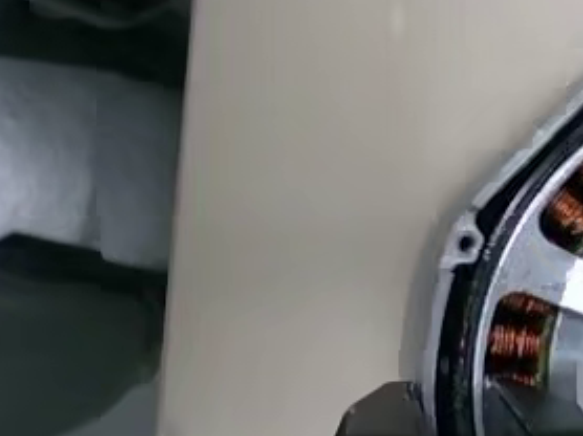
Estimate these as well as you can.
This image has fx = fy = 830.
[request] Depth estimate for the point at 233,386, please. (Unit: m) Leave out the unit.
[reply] 0.127
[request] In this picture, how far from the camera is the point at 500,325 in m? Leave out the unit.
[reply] 0.109
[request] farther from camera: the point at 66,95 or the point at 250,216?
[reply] point at 66,95
